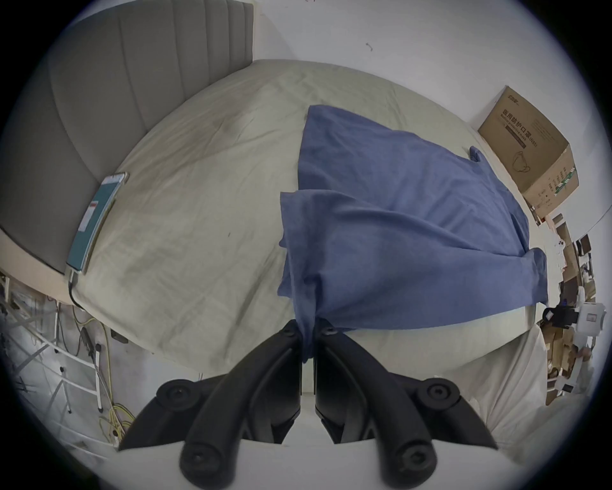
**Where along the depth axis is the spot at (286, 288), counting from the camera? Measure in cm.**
about 14.6 cm

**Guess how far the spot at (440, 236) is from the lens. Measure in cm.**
about 17.0 cm

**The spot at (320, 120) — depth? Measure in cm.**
about 26.7 cm

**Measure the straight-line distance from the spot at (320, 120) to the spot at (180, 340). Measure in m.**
about 0.360 m

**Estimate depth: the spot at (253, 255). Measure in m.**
about 0.155 m

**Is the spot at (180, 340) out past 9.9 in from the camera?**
nope

